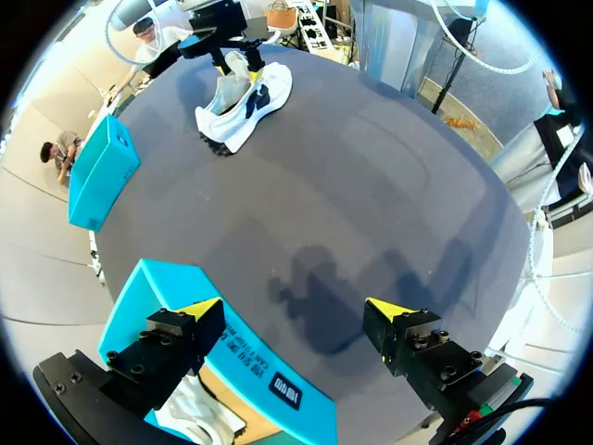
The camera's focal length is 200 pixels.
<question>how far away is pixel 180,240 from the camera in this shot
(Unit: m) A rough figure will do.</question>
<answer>0.36 m</answer>
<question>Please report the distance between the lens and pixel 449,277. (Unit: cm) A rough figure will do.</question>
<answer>27 cm</answer>
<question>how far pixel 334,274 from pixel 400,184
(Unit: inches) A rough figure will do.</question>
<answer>8 in</answer>
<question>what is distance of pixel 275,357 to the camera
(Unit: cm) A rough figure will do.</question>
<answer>27 cm</answer>
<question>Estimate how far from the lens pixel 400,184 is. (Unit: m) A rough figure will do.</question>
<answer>0.32 m</answer>
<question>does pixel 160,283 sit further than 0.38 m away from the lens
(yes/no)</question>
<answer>no</answer>
